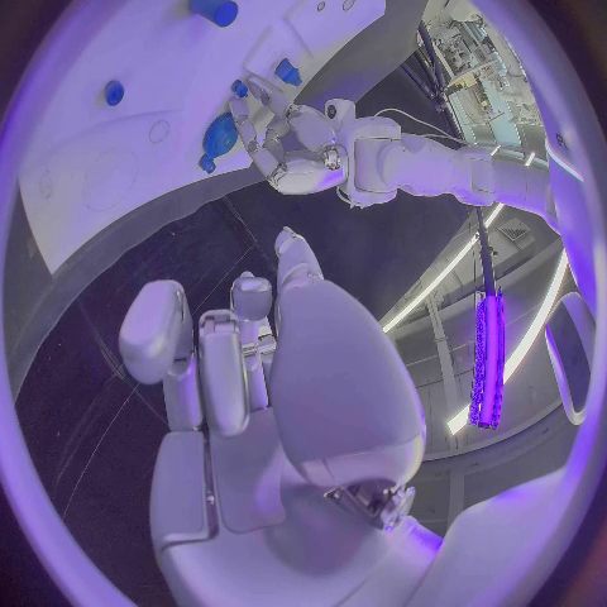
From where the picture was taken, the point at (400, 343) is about 277.7 centimetres away.
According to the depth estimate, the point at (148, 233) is 21.2 centimetres from the camera.
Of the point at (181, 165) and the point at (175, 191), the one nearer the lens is the point at (181, 165).
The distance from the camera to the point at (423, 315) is 258.5 centimetres.
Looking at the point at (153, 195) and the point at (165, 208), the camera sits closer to the point at (153, 195).
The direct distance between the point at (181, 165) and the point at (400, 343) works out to 338.8 centimetres.
